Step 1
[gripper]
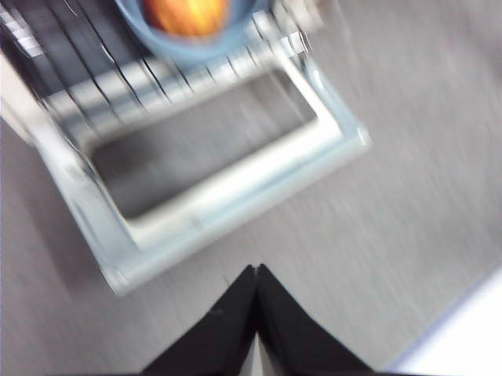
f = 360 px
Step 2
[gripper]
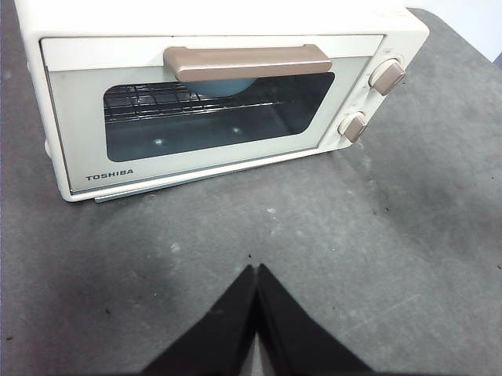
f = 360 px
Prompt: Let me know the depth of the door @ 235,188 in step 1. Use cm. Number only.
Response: 34.7

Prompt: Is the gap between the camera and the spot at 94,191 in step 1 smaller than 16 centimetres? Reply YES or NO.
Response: NO

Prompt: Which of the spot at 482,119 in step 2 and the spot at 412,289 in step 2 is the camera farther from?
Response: spot at 482,119 in step 2

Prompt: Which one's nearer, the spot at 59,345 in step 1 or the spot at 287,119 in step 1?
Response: spot at 59,345 in step 1

